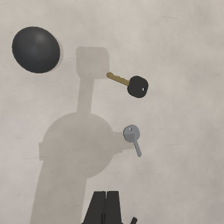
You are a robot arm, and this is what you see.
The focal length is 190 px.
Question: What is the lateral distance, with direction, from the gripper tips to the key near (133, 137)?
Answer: right: 0.025m

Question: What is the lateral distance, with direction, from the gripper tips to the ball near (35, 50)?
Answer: left: 0.068m

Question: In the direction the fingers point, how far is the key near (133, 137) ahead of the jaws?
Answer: roughly 0.128m

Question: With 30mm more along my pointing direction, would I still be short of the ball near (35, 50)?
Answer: yep

